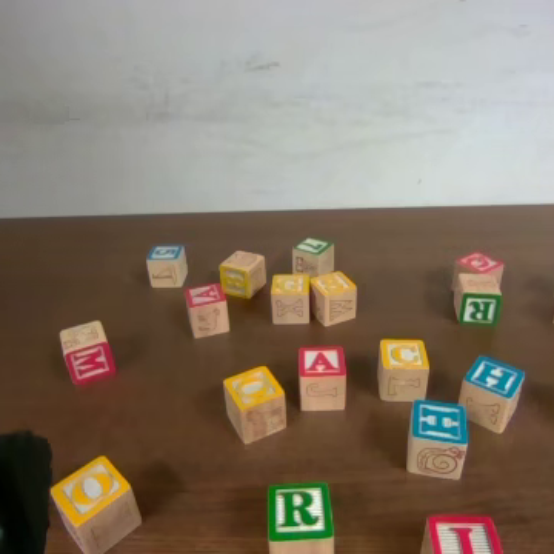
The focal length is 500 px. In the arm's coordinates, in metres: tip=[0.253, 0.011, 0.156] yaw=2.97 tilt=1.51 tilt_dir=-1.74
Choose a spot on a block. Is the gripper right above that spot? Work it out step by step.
Block: at (322, 374)
Where the gripper would land: below the picture
Error right in the picture ~ 0.015 m
Error up in the picture ~ 0.179 m
Picture right, in the arm's axes = (cos(yaw), sin(yaw)) = (cos(2.97), sin(2.97)) = (-0.985, 0.171)
Picture up, in the arm's axes = (-sin(yaw), cos(yaw)) = (-0.171, -0.985)
Move = error right * picture right + error up * picture up = 0.015 * (-0.985, 0.171) + 0.179 * (-0.171, -0.985) = (-0.045, -0.174) m
Target = tip + move = (0.253, 0.011) + (-0.045, -0.174) = (0.208, -0.163) m
Distance to move = sqrt((-0.045)**2 + (-0.174)**2) = 0.180 m
Lined up (within 0.02 m)? 0.180 >= 0.02, so no
